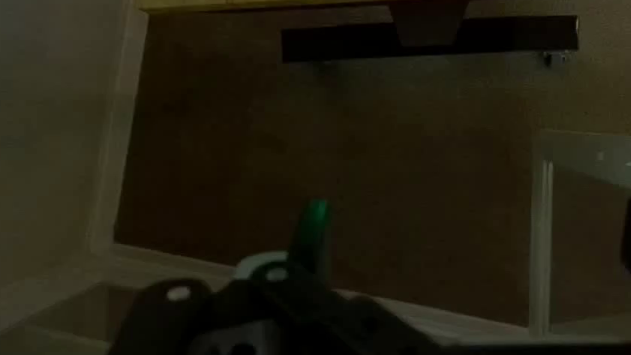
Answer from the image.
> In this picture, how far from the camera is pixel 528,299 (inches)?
48.8in
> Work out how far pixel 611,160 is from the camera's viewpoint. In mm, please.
678mm
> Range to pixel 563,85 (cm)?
118.9cm
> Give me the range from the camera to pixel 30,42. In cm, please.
106.0cm
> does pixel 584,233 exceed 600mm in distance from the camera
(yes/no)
Yes
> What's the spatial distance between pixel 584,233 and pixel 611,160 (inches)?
23.2in
